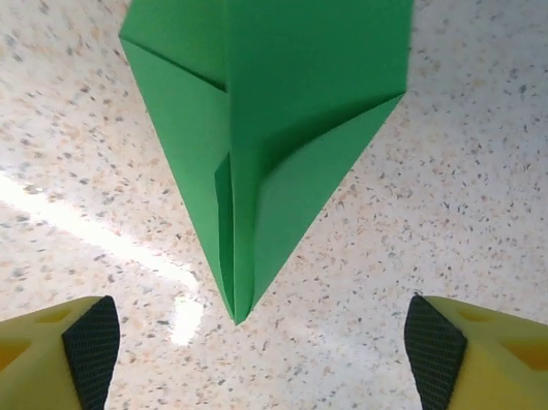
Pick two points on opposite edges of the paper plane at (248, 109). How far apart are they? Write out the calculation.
Physical span ≈ 10.7 cm
Edges: (144, 99), (382, 124)
Apparent span = √((382 − 144)² + (124 − 99)²) = 239 px
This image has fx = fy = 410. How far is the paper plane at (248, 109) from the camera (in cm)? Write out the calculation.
Depth = focal length × physical span ÷ apparent span = 410 × 10.7 ÷ 239 = 18.4 cm
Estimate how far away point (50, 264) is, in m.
0.177
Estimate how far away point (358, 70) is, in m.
0.179
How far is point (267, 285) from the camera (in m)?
0.194
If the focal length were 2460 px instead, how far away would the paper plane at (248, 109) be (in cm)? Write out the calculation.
Depth = focal length × physical span ÷ apparent span = 2460 × 10.7 ÷ 239 = 110.1 cm
